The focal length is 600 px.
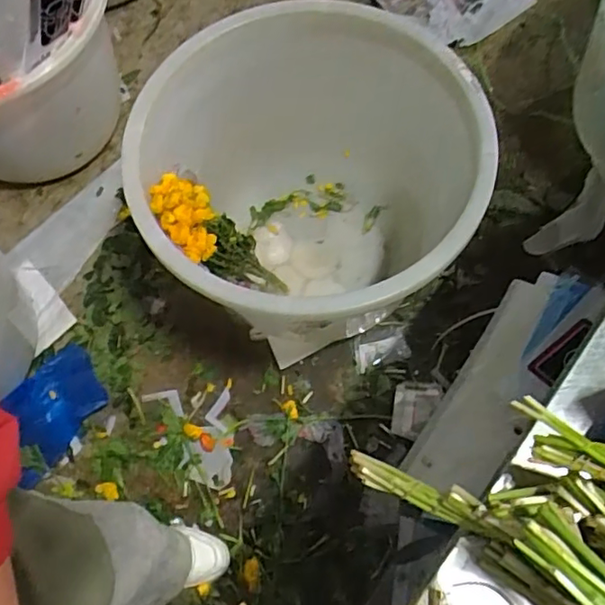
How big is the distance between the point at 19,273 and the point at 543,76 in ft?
4.446

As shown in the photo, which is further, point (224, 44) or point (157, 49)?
point (157, 49)

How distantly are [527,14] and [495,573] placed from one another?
161.4 cm

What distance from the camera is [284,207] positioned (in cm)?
140.1

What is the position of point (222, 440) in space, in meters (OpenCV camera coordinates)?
(-0.162, 0.281, 1.222)

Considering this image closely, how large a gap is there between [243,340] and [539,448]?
37.11 inches

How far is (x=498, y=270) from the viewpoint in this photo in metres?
1.295

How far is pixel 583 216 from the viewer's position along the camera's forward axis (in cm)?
131.7

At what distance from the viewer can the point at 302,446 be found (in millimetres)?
1207

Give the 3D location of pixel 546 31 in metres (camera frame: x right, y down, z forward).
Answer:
(0.634, -0.704, 1.559)

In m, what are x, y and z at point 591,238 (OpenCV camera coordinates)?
(0.629, -0.140, 1.310)

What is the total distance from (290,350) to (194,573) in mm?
455

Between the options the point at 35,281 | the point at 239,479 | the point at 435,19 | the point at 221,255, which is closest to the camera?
the point at 221,255

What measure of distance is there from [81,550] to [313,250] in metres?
0.846

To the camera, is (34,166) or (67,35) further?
(34,166)

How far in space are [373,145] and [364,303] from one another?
1.910 feet

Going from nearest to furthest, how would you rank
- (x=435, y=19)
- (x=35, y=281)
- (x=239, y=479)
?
(x=239, y=479) < (x=35, y=281) < (x=435, y=19)

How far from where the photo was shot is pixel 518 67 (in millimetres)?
1619

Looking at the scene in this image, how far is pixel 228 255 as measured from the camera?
3.390ft

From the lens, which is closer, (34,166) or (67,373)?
(67,373)

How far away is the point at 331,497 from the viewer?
1.134 meters

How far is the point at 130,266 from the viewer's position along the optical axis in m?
1.359

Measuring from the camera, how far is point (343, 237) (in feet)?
4.513
